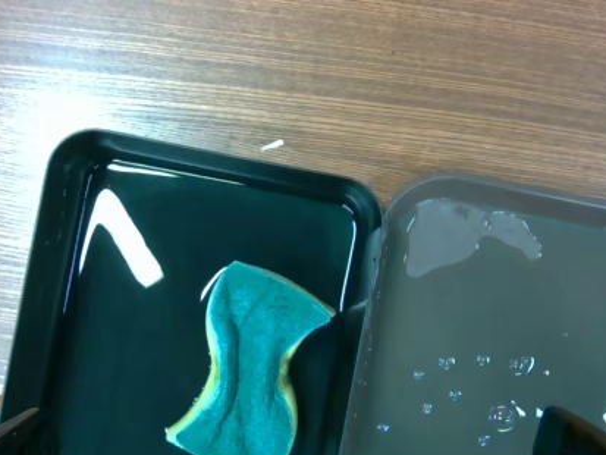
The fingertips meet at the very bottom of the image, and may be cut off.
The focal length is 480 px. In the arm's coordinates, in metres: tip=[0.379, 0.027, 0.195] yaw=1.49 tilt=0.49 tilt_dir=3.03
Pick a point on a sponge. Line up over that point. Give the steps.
Sponge: pixel (236, 427)
Where the gripper would land: (292, 336)
Gap right in the image ≈ -0.031 m
Gap up in the image ≈ -0.052 m
Image right, in the arm's axes = (cos(yaw), sin(yaw)) = (cos(1.49), sin(1.49)) = (0.081, 0.997)
Image up, in the arm's axes = (-sin(yaw), cos(yaw)) = (-0.997, 0.081)
Move = gap right × image right + gap up × image up = -0.031 × (0.081, 0.997) + (-0.052) × (-0.997, 0.081) = (0.049, -0.035) m
New position = tip + move = (0.379, 0.027) + (0.049, -0.035) = (0.428, -0.008) m
Length of the move = √(0.049² + (-0.035)²) = 0.060 m
Lined up to begin with (within 0.02 m)? 0.060 ≥ 0.02, so no
